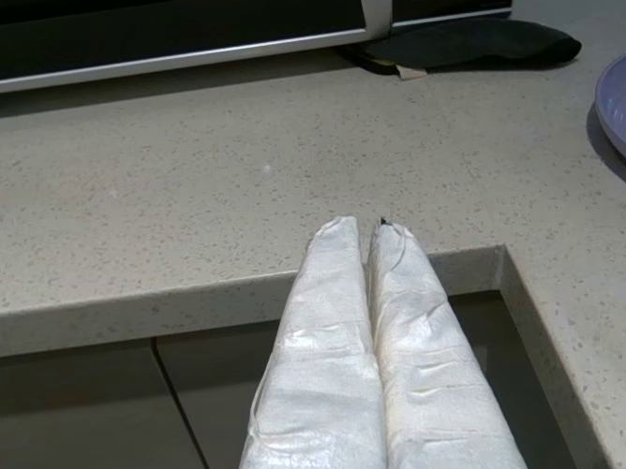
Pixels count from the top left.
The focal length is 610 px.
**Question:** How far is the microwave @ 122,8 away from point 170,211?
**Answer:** 6.4 in

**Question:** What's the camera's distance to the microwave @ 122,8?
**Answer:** 17.8 in

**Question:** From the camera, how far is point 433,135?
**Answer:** 16.7 in

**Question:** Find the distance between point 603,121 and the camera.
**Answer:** 14.8 in

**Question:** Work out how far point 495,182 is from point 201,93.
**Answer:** 10.0 in

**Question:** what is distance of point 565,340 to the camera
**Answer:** 11.4 in

